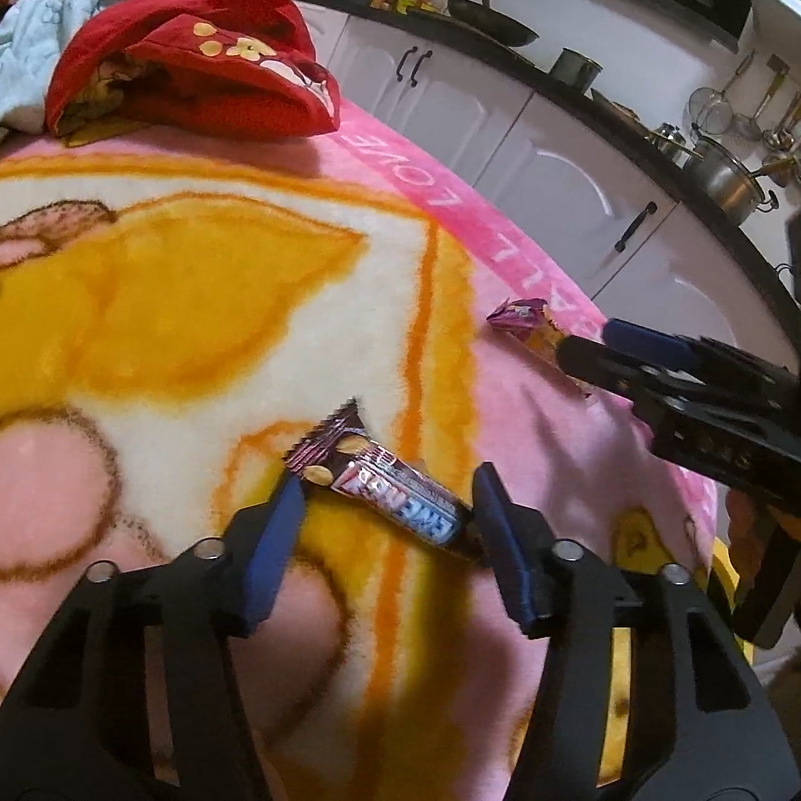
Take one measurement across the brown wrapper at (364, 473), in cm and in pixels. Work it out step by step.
True size ~ 5.5 cm
Edge pixels: (315, 427), (442, 547)
Size in pixels = sqrt((442 - 315)**2 + (547 - 427)**2) = 175 px
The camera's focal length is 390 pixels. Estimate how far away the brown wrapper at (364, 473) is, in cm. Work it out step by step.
Depth = focal length * true size / size in pixels = 390 * 5.5 / 175 = 12.3 cm
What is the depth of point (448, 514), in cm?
11.5
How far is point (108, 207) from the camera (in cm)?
14.6
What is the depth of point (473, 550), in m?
0.115
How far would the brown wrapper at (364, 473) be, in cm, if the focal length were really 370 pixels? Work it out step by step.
Depth = focal length * true size / size in pixels = 370 * 5.5 / 175 = 11.6 cm
